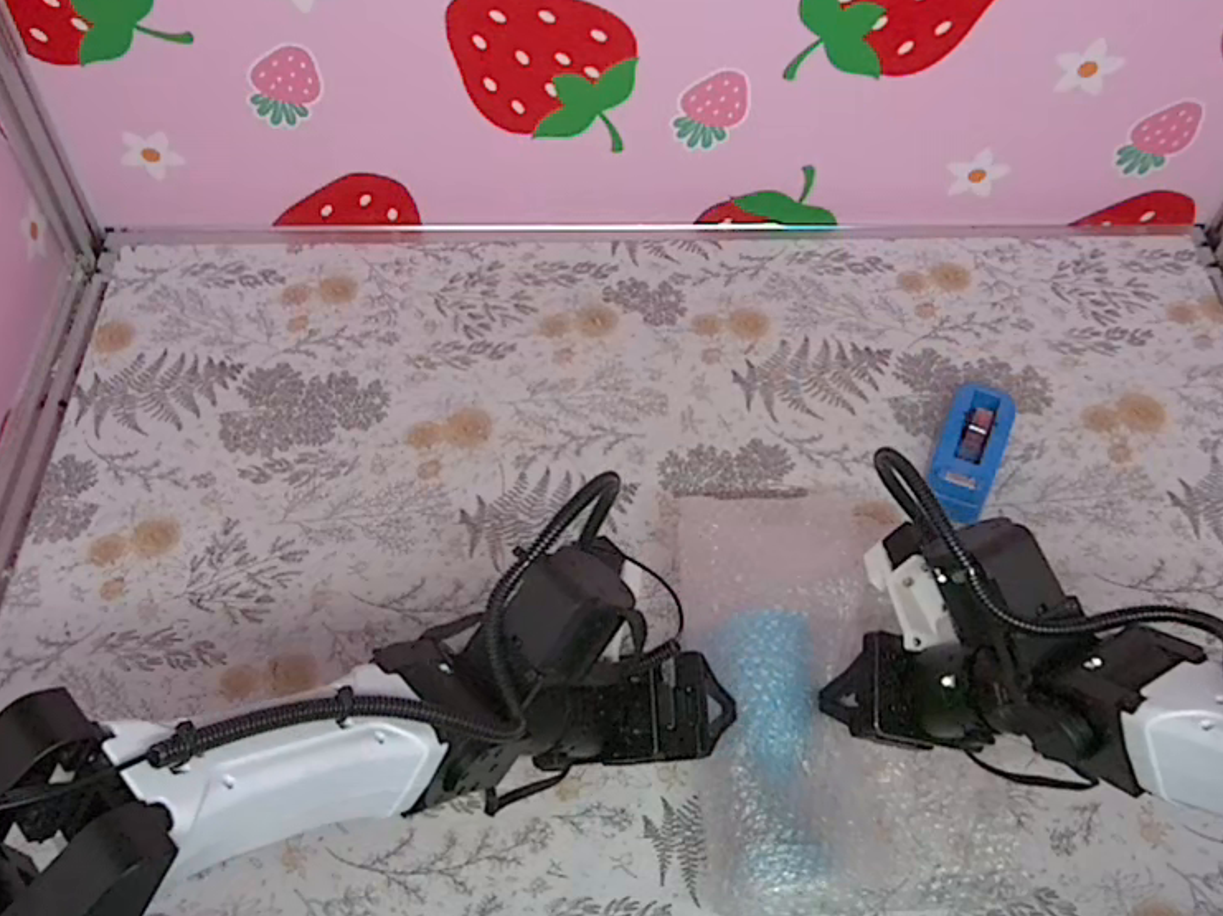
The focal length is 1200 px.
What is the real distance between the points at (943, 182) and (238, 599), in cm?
78.8
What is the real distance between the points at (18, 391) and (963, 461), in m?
0.882
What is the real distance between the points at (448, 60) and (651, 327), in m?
0.316
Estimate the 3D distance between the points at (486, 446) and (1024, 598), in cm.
51.9
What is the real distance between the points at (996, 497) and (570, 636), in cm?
52.4
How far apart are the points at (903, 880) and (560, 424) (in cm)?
46.6
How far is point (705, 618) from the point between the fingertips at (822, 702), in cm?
10.2
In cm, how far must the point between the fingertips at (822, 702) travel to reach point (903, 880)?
13.0
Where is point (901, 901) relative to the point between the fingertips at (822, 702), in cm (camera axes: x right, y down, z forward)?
4.7, 12.6, -4.1
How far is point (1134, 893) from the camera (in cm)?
83.6
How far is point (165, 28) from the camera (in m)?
1.089
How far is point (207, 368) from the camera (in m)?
1.133
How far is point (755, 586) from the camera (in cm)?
89.7
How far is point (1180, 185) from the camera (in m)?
1.244
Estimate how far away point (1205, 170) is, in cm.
122.3
